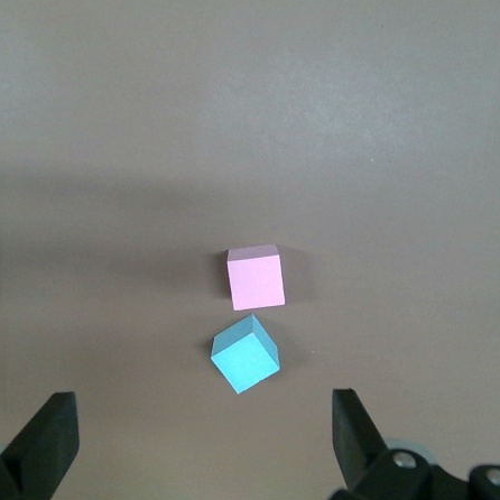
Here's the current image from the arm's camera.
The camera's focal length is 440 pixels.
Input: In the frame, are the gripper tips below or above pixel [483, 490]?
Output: Above
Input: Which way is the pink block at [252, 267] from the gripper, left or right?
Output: Right
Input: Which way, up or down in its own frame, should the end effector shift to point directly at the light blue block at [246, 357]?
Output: Down
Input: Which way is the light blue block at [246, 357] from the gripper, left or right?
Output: Right
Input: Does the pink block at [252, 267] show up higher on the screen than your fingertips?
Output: Yes
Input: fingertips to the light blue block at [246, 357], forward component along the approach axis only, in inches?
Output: 13.4 in
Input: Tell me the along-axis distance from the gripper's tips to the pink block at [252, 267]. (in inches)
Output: 12.8 in
